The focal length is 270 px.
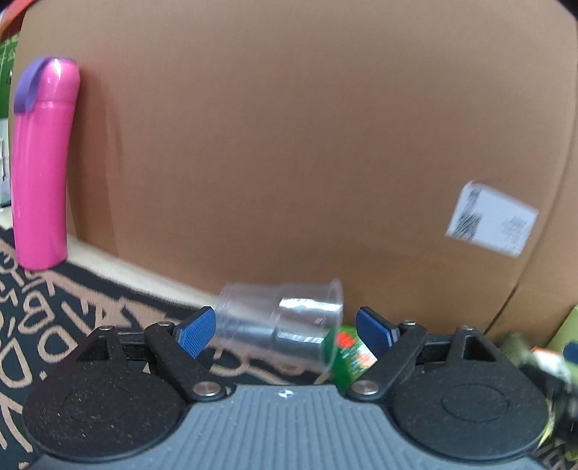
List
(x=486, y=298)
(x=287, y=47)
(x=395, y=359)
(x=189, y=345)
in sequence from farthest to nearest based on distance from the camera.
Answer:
(x=486, y=298) > (x=287, y=47) > (x=189, y=345) > (x=395, y=359)

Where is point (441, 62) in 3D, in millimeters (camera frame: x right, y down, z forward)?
(98, -113, 115)

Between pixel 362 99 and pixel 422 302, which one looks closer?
pixel 362 99

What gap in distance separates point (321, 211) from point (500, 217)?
141 millimetres

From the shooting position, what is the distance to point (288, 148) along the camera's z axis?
0.162 m

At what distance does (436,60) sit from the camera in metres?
0.116

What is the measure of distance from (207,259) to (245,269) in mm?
34

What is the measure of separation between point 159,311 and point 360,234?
0.172 metres

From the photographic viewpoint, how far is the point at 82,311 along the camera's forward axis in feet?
0.556

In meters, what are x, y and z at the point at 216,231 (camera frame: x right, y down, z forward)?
(-0.054, -0.009, 0.200)

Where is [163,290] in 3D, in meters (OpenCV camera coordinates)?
(-0.114, 0.044, 0.225)

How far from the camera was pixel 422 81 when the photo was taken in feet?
0.411

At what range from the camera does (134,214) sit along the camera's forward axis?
210 millimetres

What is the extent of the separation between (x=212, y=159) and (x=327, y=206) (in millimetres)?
87

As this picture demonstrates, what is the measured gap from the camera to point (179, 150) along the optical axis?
0.176m

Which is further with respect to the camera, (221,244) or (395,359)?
(221,244)

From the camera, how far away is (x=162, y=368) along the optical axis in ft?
0.225

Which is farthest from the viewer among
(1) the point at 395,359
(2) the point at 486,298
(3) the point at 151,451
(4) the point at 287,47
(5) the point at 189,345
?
(2) the point at 486,298

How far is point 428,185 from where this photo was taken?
15.4 centimetres

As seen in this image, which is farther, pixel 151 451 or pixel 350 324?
pixel 350 324

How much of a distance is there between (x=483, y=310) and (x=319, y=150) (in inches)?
7.95

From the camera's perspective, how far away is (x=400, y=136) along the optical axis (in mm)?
145

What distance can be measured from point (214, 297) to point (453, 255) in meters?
0.205
